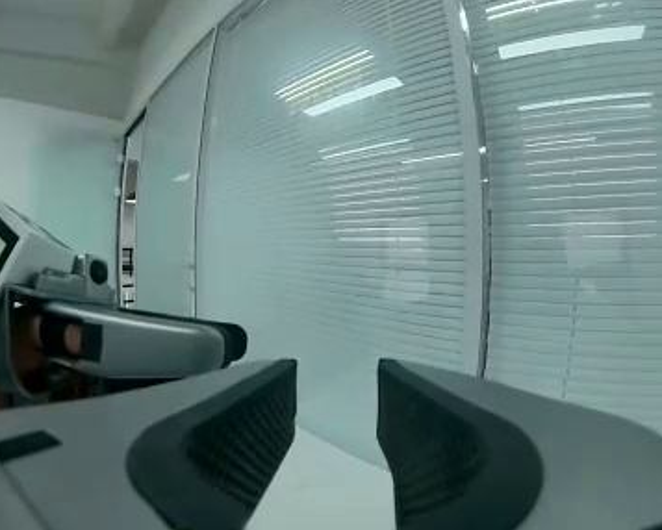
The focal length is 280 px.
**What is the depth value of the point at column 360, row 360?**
Approx. 65.3 cm

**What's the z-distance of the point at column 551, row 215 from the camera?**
Approx. 39.2 cm

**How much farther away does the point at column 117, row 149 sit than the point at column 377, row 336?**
Approx. 164.0 cm

